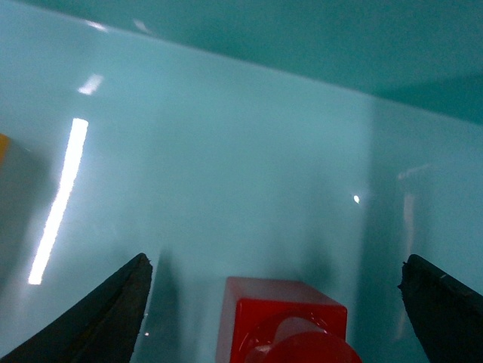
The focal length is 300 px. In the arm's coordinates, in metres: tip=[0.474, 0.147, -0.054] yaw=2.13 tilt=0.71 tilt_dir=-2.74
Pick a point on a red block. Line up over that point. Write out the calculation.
Red block: at (275, 321)
Where the gripper would land: (261, 255)
Error right in the image ~ -0.002 m
Error up in the image ~ -0.016 m
Image right, in the arm's axes = (cos(yaw), sin(yaw)) = (cos(2.13), sin(2.13)) = (-0.531, 0.848)
Image up, in the arm's axes = (-sin(yaw), cos(yaw)) = (-0.848, -0.531)
Move = error right * image right + error up * image up = -0.002 * (-0.531, 0.848) + (-0.016) * (-0.848, -0.531) = (0.015, 0.007) m
New position = tip + move = (0.474, 0.147) + (0.015, 0.007) = (0.489, 0.154) m
Distance to move = sqrt(0.015**2 + 0.007**2) = 0.017 m
Lined up already (within 0.02 m)? 0.017 < 0.02, so yes
